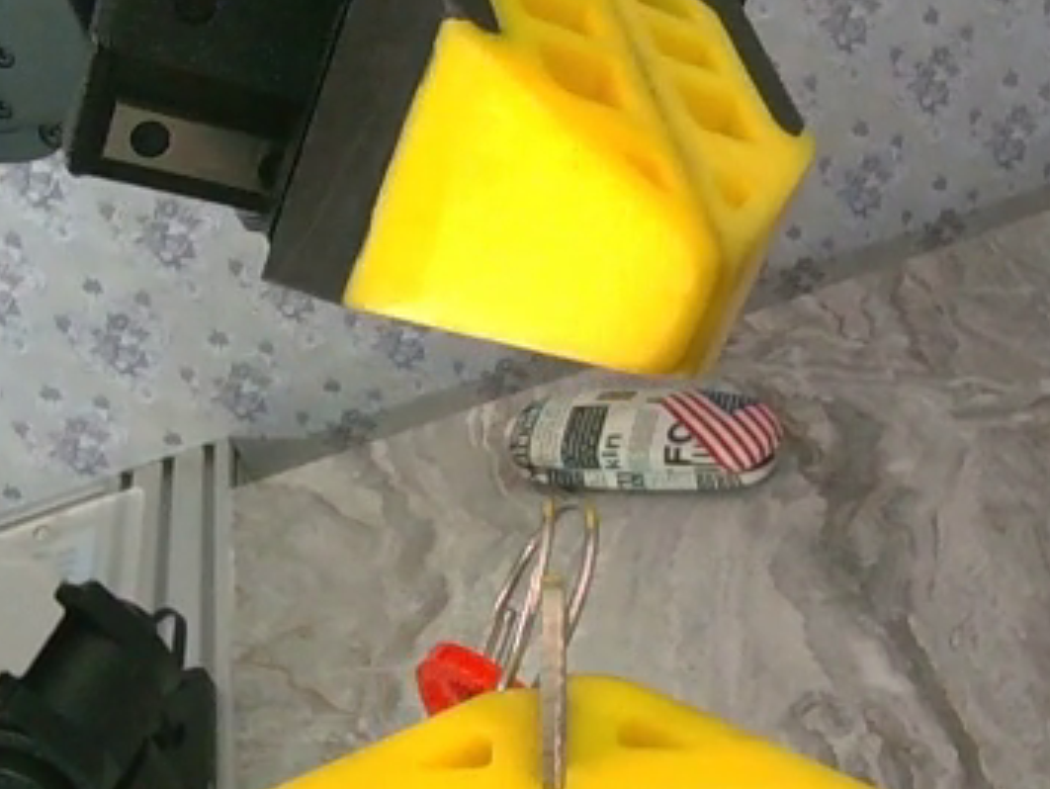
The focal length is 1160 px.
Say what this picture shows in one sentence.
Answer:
The picture shows yellow gripper fingers around an oval newspaper-print case and a metal wire utensil on a grey marble-patterned surface.
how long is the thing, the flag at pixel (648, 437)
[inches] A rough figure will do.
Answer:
6
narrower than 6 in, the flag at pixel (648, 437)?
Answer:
Yes.
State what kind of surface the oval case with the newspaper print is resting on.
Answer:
The oval case is on a grey, marble-patterned surface.
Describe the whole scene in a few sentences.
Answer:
Two yellow gripper fingers, one at the top and one at the bottom, frame a grey marble-patterned surface. Between them lies an oval case printed with newspaper-style text and a stars-and-stripes design, near a metal wire utensil with a red part. A pale covering with a blue-grey floral pattern fills the background, and black equipment is visible on the left.
